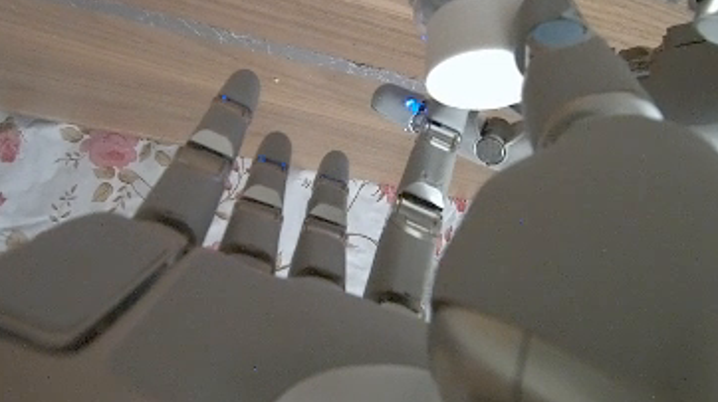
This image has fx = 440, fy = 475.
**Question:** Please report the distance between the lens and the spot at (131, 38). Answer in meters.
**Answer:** 0.341 m

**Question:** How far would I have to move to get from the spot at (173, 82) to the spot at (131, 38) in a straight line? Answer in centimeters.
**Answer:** 6.2 cm

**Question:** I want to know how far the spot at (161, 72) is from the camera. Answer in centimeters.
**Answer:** 38.5 cm

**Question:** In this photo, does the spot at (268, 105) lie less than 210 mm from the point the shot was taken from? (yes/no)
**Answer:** no

